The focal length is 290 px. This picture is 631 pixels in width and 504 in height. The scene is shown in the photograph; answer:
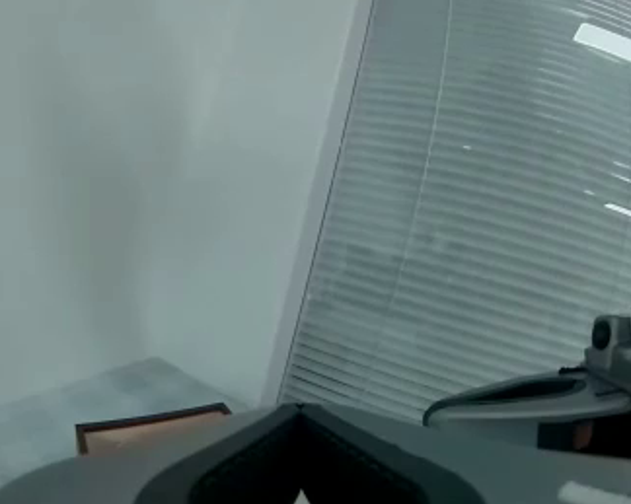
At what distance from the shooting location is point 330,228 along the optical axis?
0.525 m

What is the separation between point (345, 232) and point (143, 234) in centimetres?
37.8

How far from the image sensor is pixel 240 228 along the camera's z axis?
0.541 metres

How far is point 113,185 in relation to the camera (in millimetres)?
425

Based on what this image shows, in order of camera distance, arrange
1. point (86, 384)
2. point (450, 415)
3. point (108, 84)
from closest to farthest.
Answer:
point (450, 415) → point (108, 84) → point (86, 384)

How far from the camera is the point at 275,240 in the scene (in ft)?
1.722

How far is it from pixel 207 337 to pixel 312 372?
8.72 inches

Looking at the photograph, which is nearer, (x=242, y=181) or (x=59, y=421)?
(x=59, y=421)

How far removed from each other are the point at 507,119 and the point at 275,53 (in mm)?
459

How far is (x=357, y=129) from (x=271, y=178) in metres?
0.181

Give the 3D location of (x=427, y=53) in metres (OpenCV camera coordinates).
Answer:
(0.214, -0.381, 0.488)

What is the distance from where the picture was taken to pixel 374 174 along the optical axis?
50.8cm

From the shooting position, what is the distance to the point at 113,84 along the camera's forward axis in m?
0.371

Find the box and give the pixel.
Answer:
(154, 429)

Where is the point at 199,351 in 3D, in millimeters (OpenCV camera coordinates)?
(-238, 203, 558)

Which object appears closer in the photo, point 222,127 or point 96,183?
point 96,183

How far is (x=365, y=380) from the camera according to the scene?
0.494 metres

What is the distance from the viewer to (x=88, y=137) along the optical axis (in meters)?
0.360
